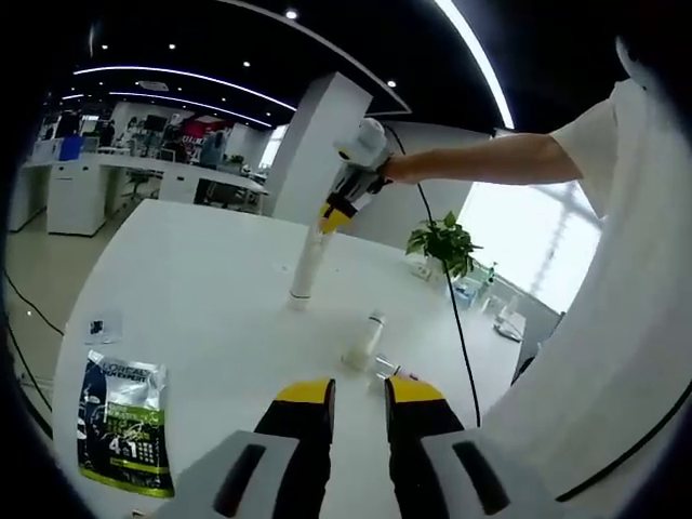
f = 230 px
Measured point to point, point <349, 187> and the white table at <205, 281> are 13 inches apart.
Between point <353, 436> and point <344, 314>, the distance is 12 inches.
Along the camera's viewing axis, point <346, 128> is 98 inches out.
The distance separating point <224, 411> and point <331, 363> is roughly 7 inches.
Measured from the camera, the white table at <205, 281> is 15 inches away.
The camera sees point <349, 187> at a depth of 14 inches.
